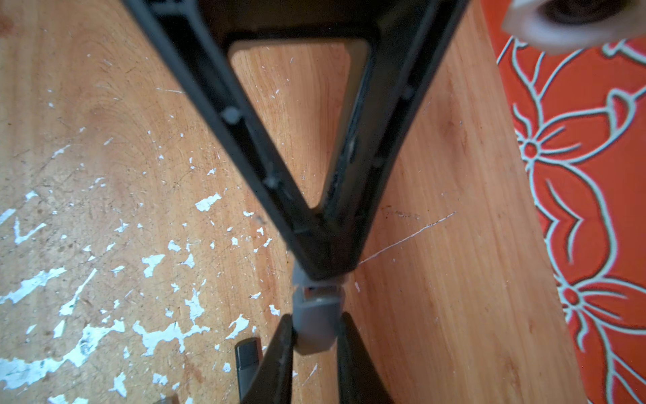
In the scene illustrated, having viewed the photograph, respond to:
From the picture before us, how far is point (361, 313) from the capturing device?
22.6 cm

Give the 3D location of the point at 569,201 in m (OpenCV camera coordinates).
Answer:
(0.402, 0.006, 0.359)

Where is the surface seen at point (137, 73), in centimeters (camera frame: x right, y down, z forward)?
(-14.7, -9.5, 18.6)

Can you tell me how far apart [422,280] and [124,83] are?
1.102 feet

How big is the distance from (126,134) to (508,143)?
19.84 inches

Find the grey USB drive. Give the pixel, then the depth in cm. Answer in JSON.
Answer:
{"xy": [316, 334], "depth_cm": 9.0}

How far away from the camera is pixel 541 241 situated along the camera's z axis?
0.365 metres

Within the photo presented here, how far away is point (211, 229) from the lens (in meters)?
0.188

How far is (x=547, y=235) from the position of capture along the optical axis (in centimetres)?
38.6

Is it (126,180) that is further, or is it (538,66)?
(538,66)

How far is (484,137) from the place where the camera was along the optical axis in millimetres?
350

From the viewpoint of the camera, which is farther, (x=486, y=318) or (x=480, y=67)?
(x=480, y=67)

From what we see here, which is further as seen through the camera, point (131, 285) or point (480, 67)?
point (480, 67)

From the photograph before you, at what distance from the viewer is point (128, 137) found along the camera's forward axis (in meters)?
0.177

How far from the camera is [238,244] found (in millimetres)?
194

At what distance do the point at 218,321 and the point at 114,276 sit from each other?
0.079 meters

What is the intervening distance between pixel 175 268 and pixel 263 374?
0.144 meters

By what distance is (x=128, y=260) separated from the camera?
0.540ft
